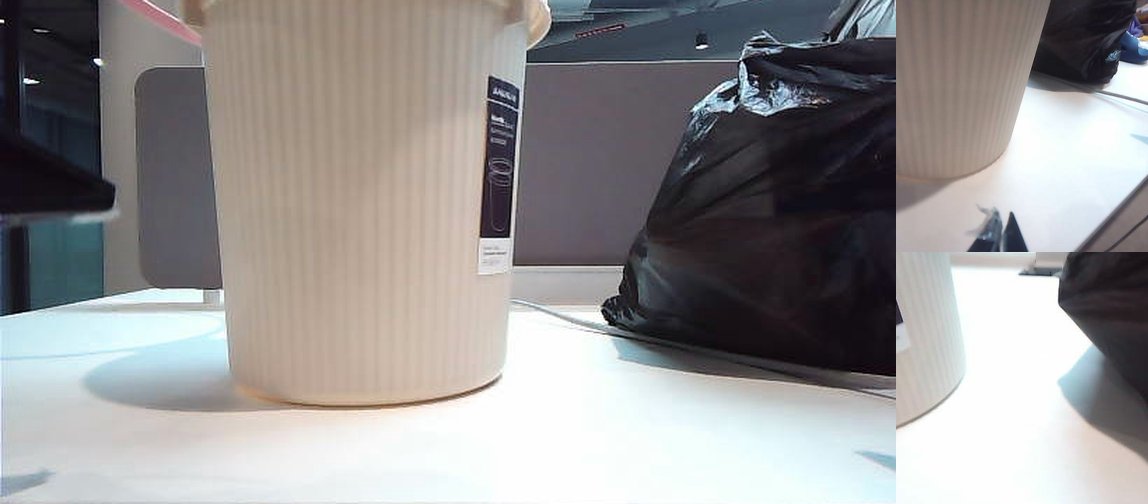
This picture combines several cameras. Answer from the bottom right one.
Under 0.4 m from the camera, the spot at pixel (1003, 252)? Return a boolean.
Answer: false
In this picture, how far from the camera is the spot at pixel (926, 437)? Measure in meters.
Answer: 0.316 m
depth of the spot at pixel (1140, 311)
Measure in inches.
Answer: 9.0 in
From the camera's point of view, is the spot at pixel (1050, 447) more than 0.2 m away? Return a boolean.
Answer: true
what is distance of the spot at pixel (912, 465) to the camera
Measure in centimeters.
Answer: 29.1 cm
